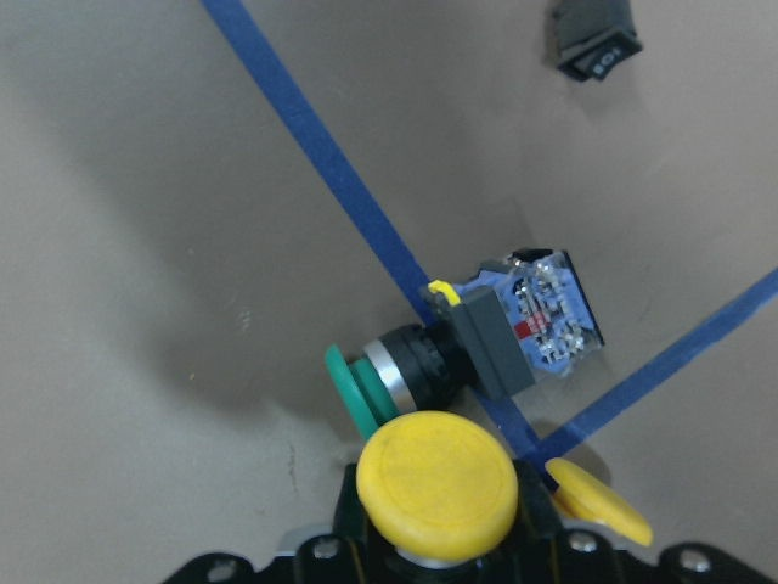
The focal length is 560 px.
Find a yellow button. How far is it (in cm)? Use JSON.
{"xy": [435, 479], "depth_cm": 13.3}
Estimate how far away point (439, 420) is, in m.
0.149
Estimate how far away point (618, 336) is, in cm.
20.1
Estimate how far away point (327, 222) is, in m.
0.180
